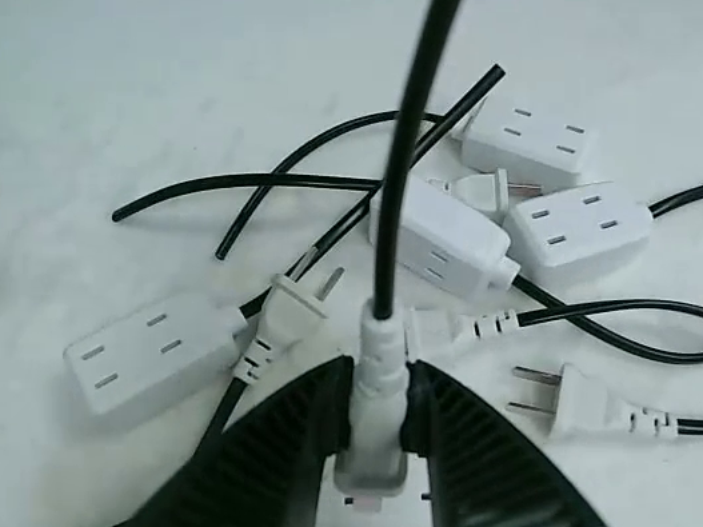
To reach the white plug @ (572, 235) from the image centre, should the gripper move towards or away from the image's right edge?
towards
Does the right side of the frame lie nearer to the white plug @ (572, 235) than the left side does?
yes
